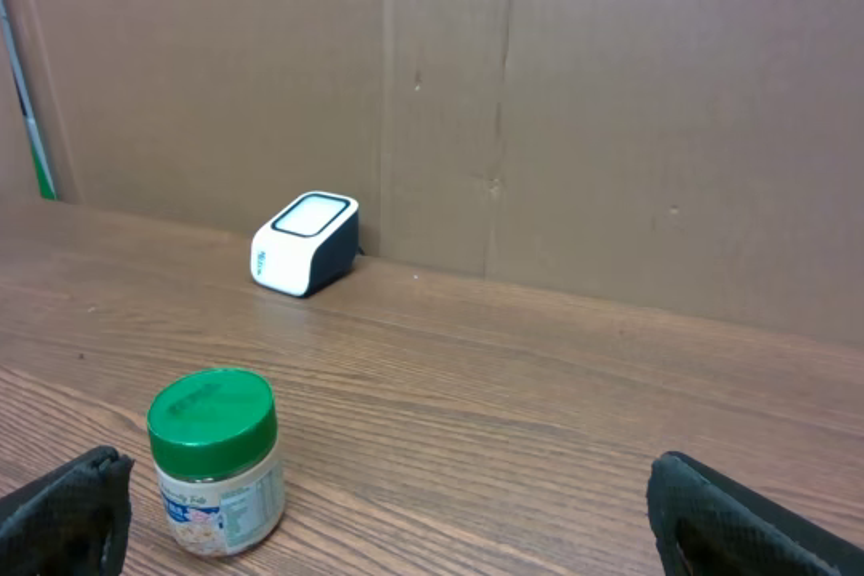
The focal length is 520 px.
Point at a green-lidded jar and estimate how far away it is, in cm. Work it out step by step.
Location: (212, 423)
Edges: (157, 471), (277, 453)
Size in the image = √((277 - 157)² + (471 - 453)²) = 121 px
Physical size ≈ 6.0 cm
Depth = focal length × physical size / size in the image = 520 × 6.0 / 121 = 25.8 cm
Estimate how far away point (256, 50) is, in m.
0.68
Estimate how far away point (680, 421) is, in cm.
40.2
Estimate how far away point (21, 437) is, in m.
0.37
